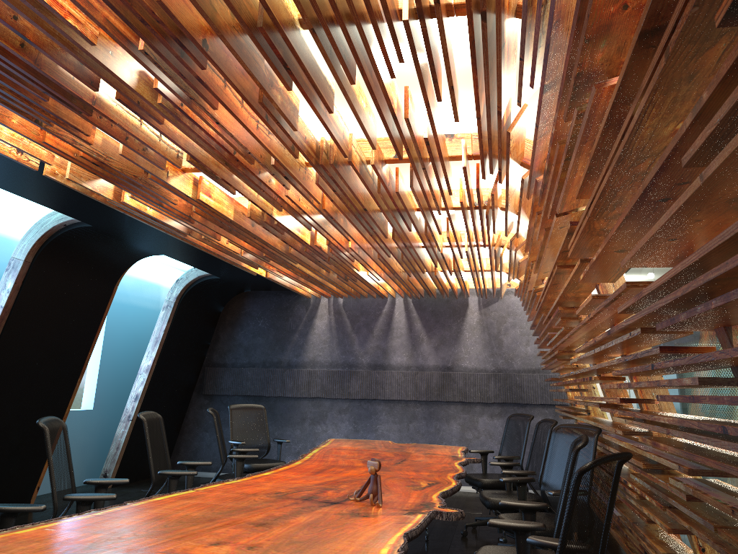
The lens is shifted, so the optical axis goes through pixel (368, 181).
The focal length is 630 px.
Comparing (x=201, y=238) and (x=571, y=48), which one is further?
(x=201, y=238)

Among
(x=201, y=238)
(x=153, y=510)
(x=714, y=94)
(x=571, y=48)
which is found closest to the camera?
(x=714, y=94)

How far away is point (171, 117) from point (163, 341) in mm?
6904

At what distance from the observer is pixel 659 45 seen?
1.61 meters

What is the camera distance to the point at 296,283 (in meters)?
9.67

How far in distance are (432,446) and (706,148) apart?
268 inches

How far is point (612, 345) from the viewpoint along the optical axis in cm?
333

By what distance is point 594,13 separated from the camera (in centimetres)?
207

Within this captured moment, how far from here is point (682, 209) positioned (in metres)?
1.76

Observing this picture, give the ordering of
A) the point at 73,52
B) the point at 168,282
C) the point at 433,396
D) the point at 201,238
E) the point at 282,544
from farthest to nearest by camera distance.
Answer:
the point at 168,282, the point at 433,396, the point at 201,238, the point at 73,52, the point at 282,544

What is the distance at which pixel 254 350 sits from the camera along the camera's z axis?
11.0 metres

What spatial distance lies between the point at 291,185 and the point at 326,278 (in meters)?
4.03

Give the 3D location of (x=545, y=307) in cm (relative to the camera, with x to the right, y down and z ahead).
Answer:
(183, 130, 656)

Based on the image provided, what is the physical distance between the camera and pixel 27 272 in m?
6.75

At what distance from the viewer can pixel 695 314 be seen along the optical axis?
6.32 ft

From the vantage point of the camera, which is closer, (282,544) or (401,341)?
(282,544)

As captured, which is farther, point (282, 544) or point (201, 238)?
point (201, 238)

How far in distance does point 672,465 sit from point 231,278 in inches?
313

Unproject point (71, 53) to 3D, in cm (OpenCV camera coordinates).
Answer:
(-140, -61, 297)

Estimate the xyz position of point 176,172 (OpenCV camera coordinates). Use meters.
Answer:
(-1.52, -0.08, 5.01)

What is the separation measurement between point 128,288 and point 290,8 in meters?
8.96

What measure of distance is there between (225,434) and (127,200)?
21.6 ft

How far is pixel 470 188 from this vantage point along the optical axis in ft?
16.6
